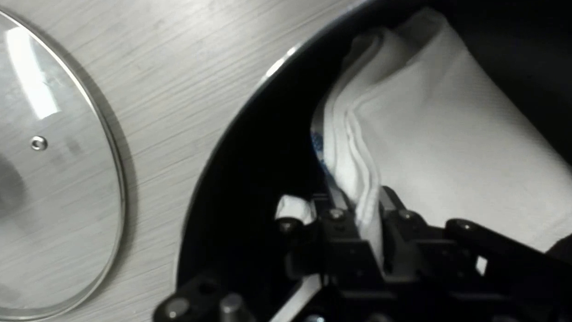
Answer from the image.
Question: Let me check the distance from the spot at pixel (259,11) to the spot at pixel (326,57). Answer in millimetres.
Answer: 54 millimetres

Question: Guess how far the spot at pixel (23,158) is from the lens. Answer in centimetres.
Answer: 23 centimetres

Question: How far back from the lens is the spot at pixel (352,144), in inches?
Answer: 6 inches

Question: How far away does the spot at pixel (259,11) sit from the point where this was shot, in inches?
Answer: 8 inches

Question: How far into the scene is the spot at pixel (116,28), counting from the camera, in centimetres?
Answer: 21 centimetres

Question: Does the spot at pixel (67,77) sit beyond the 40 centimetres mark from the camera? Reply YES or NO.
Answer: NO

